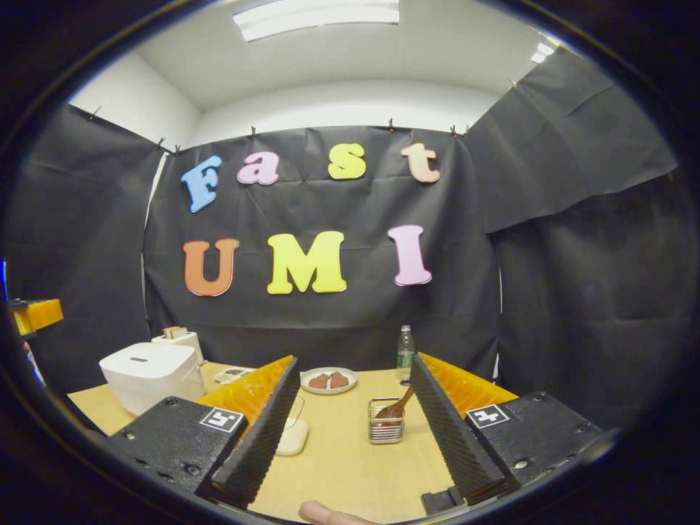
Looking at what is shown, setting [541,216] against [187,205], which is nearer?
[541,216]

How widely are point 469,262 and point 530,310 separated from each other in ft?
1.291

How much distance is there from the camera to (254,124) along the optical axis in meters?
1.160

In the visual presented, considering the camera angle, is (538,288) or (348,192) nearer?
(538,288)

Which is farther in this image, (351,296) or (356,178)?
(356,178)

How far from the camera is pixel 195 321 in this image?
35.60 inches

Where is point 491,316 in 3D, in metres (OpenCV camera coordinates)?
(0.680, 0.288, 0.948)

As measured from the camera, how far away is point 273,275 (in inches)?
39.98

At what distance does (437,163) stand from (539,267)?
0.849 m

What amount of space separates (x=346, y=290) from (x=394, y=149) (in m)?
0.941

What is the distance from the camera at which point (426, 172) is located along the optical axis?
3.753ft

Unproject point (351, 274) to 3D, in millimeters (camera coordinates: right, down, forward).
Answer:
(5, 60, 1033)

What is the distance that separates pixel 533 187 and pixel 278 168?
1.243 m

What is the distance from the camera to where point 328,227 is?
1.094 m

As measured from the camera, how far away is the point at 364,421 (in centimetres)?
46.0

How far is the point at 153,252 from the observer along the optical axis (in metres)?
0.872

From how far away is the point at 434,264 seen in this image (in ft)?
3.356

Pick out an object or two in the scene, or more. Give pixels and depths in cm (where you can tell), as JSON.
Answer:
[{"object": "table", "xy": [348, 467]}, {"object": "toaster", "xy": [176, 340], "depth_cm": 66.7}, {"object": "wire holder", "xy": [386, 427]}, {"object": "bottle", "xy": [405, 354], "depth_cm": 72.1}]
